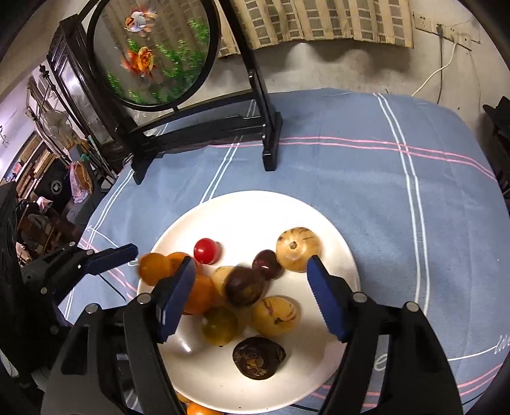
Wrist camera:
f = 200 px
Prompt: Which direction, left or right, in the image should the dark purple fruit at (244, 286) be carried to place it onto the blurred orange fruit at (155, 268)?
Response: left

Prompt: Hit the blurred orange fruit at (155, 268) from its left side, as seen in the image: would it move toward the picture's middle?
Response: yes

